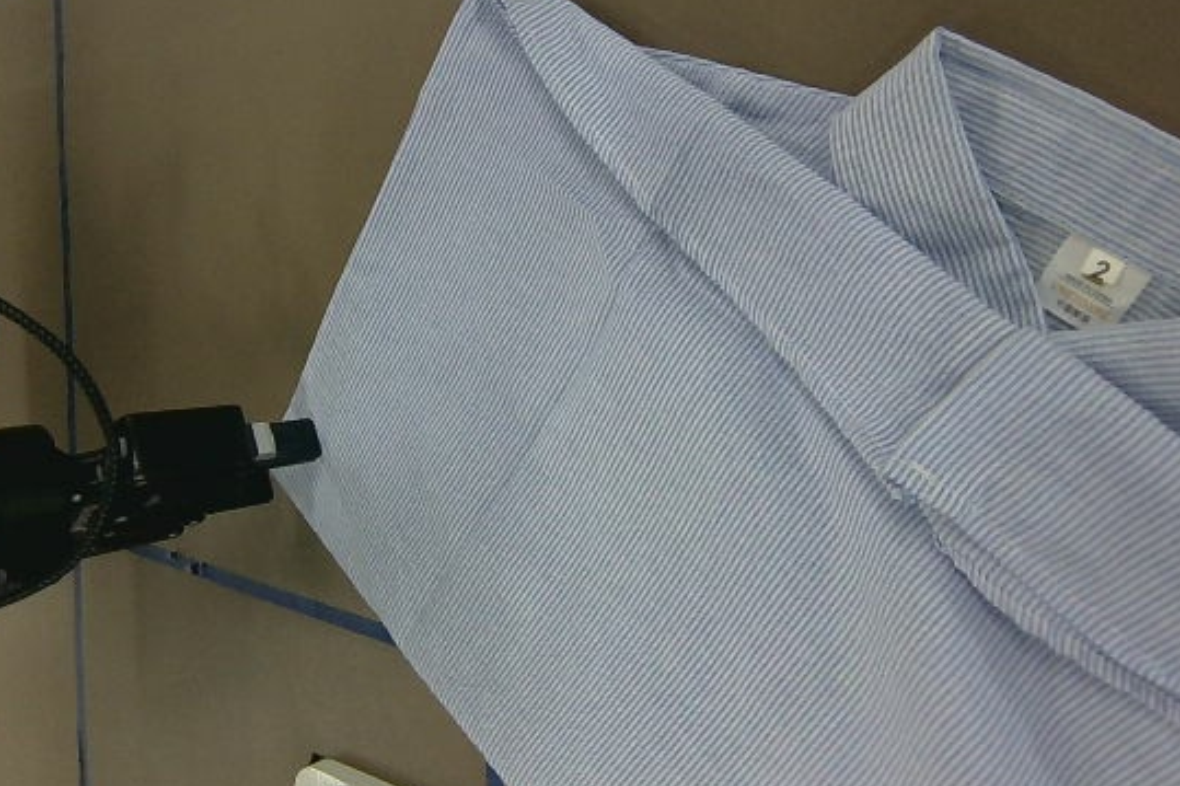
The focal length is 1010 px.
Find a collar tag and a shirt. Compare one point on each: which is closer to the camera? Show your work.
Collar tag: at (1089, 285), depth ≈ 31.2 cm
Shirt: at (723, 478), depth ≈ 38.3 cm
Compare the depths: 31.2 < 38.3
Closer to the camera: collar tag
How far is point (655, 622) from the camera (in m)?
0.402
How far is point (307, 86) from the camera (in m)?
0.535
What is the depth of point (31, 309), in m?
0.750
